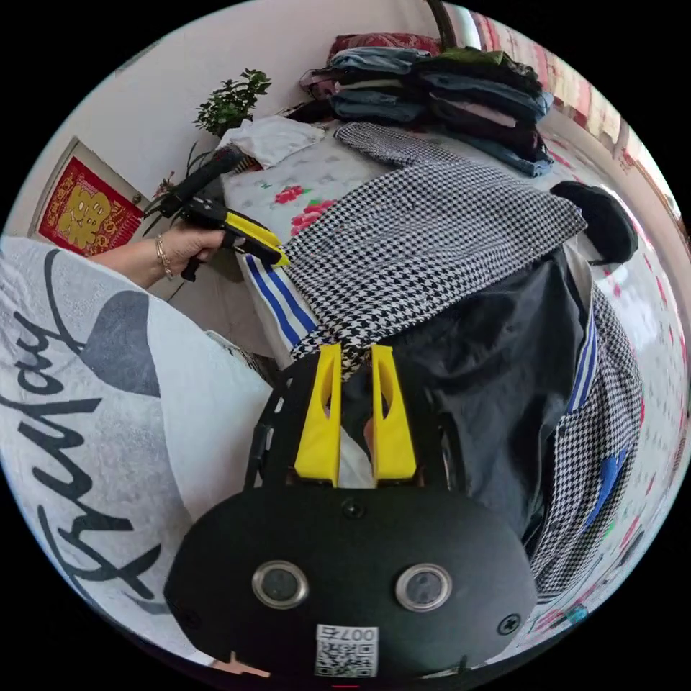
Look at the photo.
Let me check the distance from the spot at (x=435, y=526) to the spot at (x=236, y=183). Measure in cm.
My estimate is 64.5 centimeters.
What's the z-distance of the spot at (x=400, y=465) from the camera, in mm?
Roughly 60 millimeters from the viewpoint.
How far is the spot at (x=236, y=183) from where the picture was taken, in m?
About 0.362 meters.
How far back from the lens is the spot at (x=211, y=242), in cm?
I'd estimate 18.0 centimeters.
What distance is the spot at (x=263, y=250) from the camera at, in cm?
About 20.7 centimeters from the camera.
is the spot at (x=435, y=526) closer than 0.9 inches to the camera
No.
